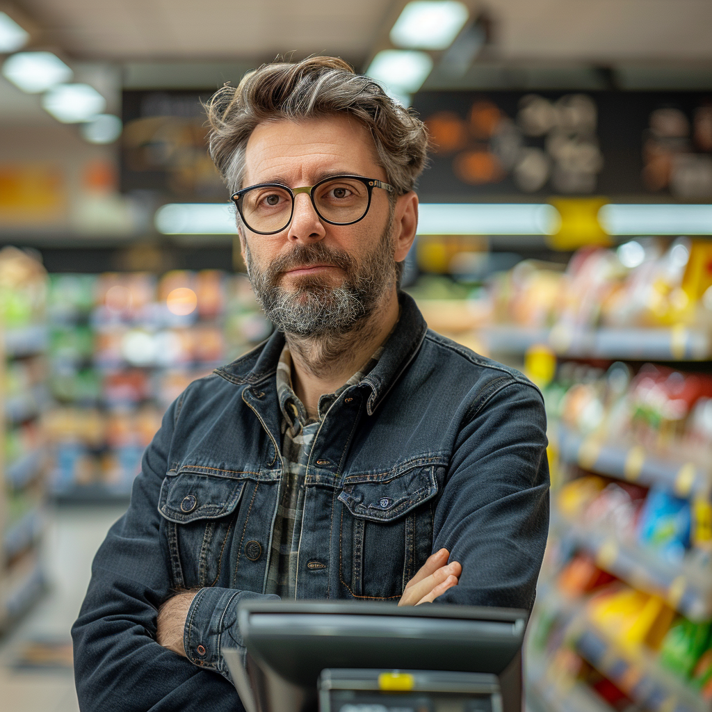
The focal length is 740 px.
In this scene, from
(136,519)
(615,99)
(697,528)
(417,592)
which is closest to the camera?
(417,592)

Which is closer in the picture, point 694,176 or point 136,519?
point 136,519

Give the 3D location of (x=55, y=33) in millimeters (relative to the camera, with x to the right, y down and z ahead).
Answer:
(-2017, -2166, 4969)

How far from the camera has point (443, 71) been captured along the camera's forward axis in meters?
5.57

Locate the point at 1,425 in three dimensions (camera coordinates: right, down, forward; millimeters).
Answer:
(-2371, 462, 4938)

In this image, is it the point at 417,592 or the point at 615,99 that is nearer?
the point at 417,592

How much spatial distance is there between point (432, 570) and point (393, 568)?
124 millimetres

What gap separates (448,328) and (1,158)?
5.56m

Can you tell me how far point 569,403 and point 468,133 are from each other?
6.53 ft

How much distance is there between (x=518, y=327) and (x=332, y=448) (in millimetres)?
3039

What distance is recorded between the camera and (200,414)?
1.65 meters

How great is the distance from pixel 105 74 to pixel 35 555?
3841mm

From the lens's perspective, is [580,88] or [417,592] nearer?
[417,592]

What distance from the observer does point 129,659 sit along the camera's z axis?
1.33 meters

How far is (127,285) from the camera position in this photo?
361 inches

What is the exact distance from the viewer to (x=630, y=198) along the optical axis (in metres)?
4.86

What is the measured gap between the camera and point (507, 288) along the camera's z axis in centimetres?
457

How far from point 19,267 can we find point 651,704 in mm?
5220

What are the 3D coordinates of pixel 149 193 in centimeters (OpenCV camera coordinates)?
(-133, -105, 476)

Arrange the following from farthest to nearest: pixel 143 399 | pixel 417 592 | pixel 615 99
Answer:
pixel 143 399 → pixel 615 99 → pixel 417 592

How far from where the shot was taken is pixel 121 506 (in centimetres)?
891

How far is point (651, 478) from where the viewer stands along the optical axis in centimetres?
290

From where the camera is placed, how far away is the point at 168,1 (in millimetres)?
4453
